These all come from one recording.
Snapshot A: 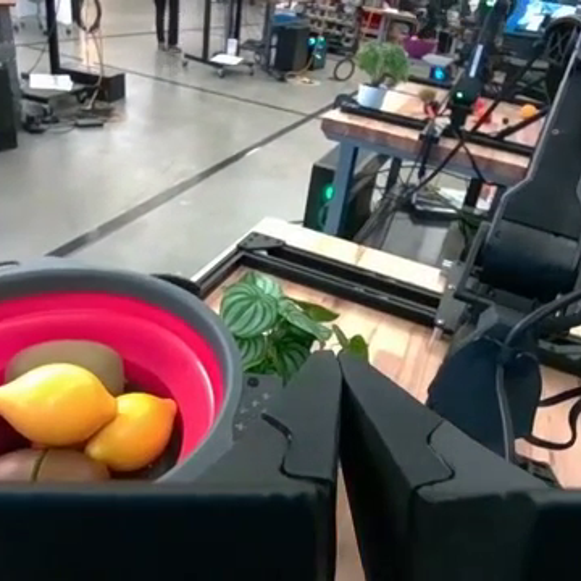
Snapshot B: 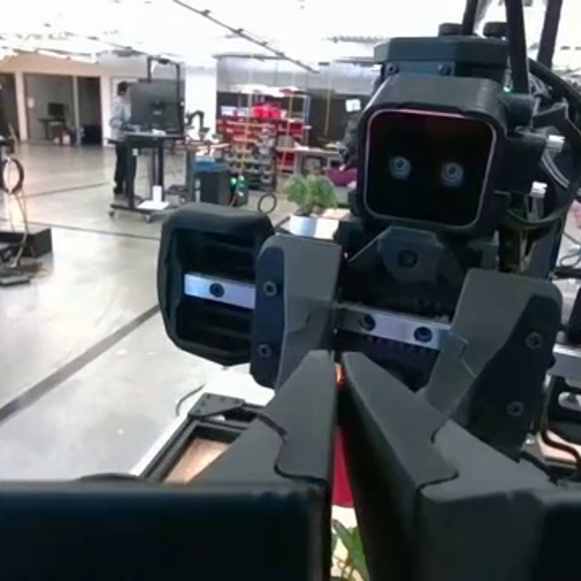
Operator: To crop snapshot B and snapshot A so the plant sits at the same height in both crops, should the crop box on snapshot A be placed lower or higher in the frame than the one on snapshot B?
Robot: higher
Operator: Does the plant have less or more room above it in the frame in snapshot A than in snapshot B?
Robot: less
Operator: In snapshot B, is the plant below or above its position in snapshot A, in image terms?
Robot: below
